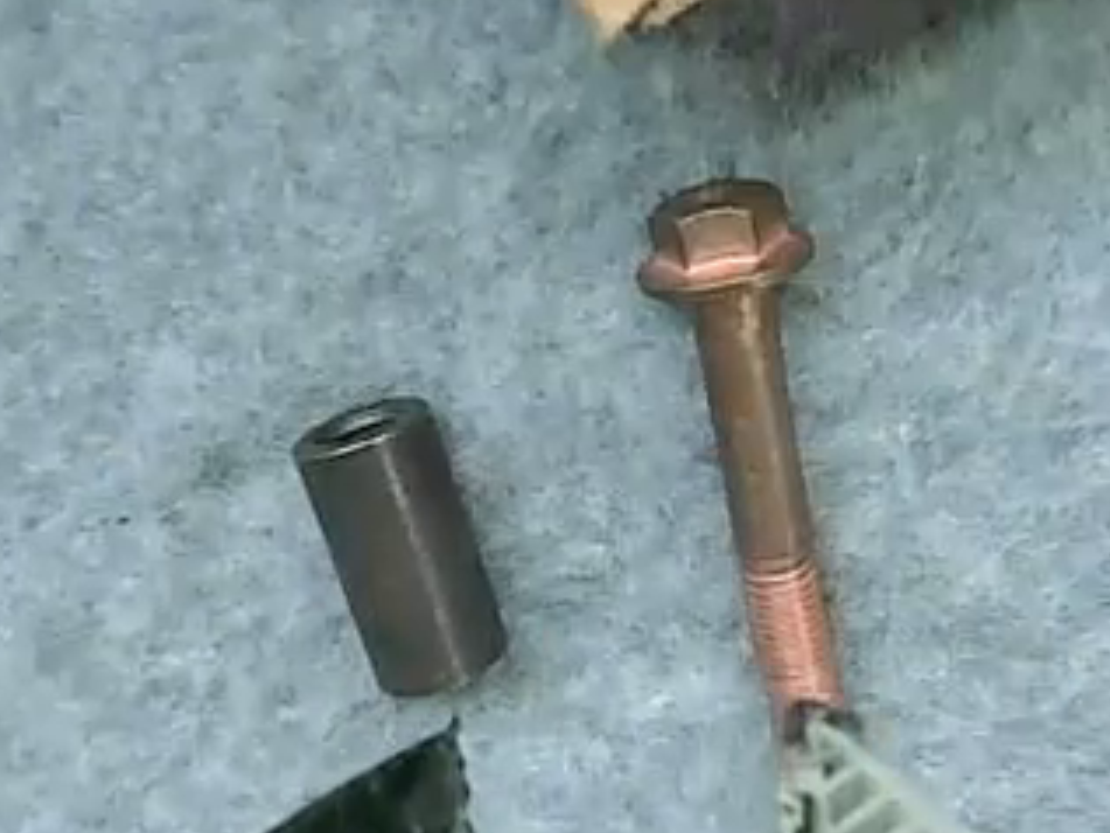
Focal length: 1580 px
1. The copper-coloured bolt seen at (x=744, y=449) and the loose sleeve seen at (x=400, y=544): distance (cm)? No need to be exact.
Close to 4cm.
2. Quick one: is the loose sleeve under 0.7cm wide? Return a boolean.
False
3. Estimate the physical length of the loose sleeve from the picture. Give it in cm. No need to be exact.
I'd guess 4cm.
